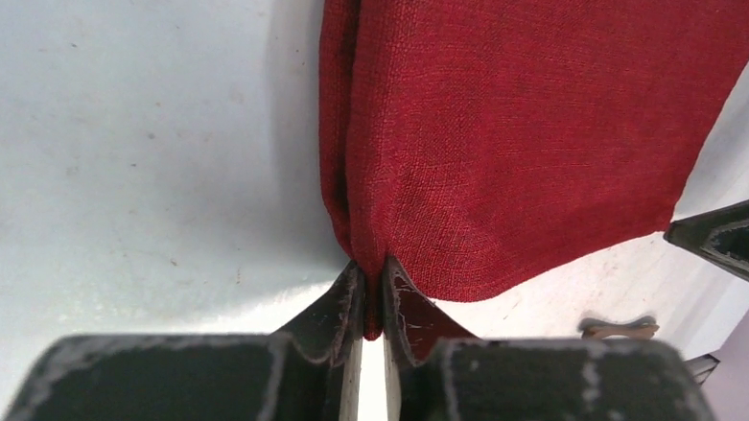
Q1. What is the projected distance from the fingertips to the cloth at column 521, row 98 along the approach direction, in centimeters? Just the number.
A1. 5.0

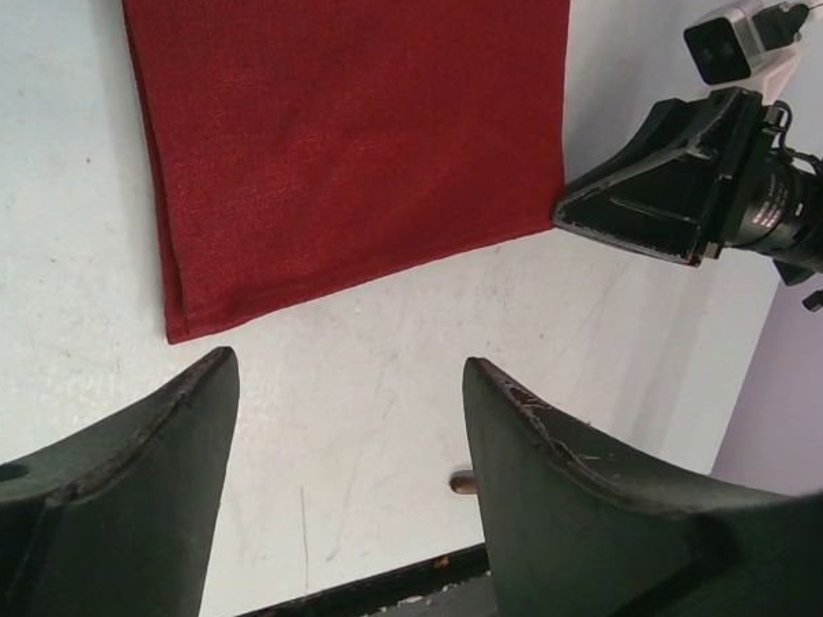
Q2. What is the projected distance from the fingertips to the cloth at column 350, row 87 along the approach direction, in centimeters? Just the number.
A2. 15.3

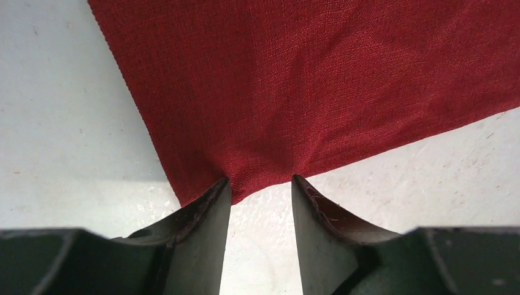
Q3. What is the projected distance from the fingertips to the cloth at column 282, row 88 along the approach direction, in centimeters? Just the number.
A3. 2.2

